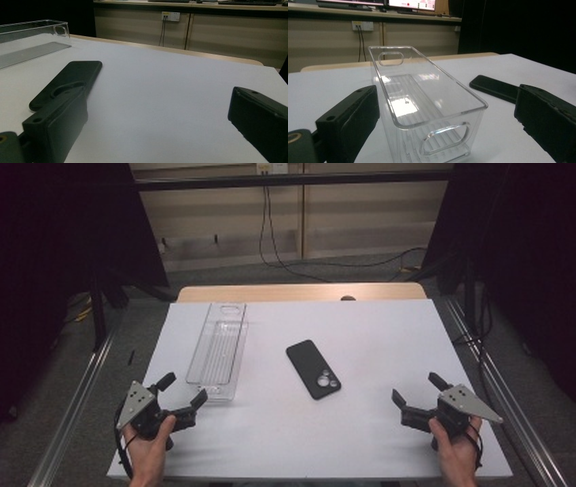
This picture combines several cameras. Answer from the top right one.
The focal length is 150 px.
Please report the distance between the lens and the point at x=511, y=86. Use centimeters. About 35.6 centimeters from the camera.
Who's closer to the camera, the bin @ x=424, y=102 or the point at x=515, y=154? Pretty sure it's the point at x=515, y=154.
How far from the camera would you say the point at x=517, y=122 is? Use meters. It's about 0.252 meters away.
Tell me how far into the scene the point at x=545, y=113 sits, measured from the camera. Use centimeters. I'd say 7.1 centimeters.
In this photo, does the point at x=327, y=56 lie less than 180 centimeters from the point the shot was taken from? Yes
